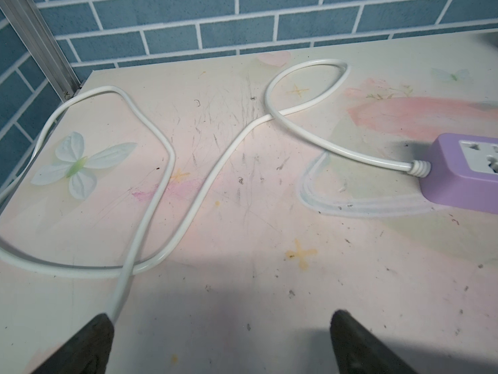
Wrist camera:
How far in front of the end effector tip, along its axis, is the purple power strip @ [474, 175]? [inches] 3.5 in
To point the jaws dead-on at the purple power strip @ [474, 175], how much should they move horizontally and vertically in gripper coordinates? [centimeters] Right 18.7 cm, then up 2.1 cm
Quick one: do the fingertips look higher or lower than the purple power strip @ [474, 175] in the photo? Lower
